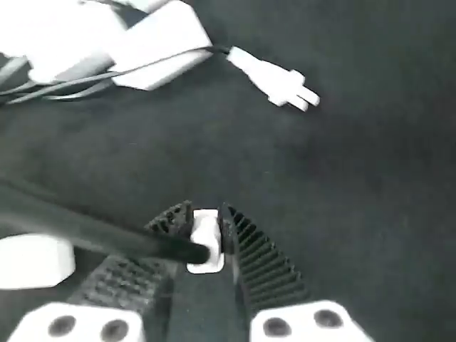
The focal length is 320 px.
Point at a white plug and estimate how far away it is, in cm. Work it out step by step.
Location: (282, 85)
Edge pixels: (243, 70), (319, 101)
Size in pixels = sqrt((319 - 243)**2 + (101 - 70)**2) = 82 px
Real size ~ 4.9 cm
Distance from the camera = focal length * real size / size in pixels = 320 * 4.9 / 82 = 19.1 cm
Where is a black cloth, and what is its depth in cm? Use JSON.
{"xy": [347, 181], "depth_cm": 19.3}
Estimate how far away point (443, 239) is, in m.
0.191
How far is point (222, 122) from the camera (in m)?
0.196
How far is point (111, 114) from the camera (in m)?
0.202
